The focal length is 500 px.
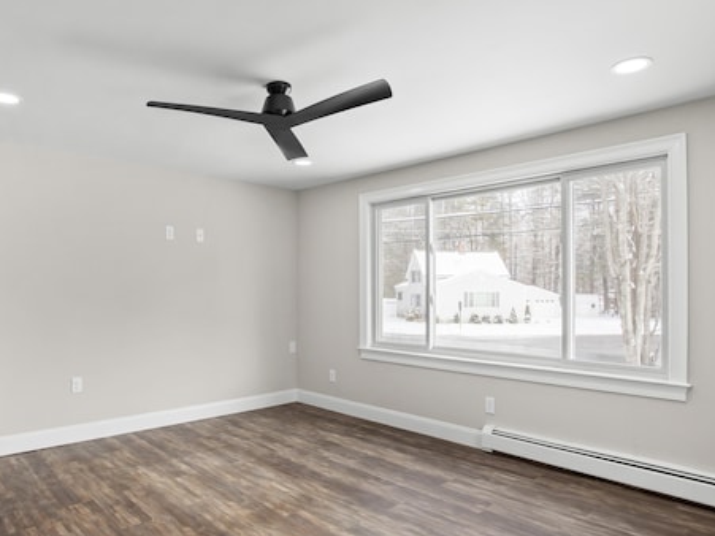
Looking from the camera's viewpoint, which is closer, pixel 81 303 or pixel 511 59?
pixel 511 59

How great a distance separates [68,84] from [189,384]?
2915 mm

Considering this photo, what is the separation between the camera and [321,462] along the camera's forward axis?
3.61 m

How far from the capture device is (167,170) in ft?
15.2

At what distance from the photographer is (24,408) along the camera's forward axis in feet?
12.0

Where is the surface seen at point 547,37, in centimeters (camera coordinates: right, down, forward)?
(84, -103, 238)

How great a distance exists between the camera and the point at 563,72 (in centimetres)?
275

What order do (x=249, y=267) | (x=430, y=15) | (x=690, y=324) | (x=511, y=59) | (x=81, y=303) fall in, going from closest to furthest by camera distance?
(x=430, y=15) < (x=511, y=59) < (x=690, y=324) < (x=81, y=303) < (x=249, y=267)

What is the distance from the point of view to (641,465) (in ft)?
10.6

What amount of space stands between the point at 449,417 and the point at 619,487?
1334 millimetres

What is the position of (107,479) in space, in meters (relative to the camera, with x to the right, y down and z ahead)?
(-1.67, 1.41, 3.14)

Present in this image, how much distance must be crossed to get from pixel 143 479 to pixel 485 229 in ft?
10.6

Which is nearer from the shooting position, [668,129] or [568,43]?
[568,43]

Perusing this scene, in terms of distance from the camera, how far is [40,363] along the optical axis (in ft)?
12.4

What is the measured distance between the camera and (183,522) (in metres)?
2.58

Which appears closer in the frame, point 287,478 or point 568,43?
point 568,43

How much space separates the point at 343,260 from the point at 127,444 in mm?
2641

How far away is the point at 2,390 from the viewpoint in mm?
3571

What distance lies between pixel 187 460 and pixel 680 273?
349cm

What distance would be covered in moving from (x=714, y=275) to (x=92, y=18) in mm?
3504

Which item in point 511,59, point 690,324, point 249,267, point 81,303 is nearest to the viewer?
point 511,59

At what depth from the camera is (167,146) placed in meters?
3.88

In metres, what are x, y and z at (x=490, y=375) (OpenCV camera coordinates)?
(1.04, 0.85, 4.01)
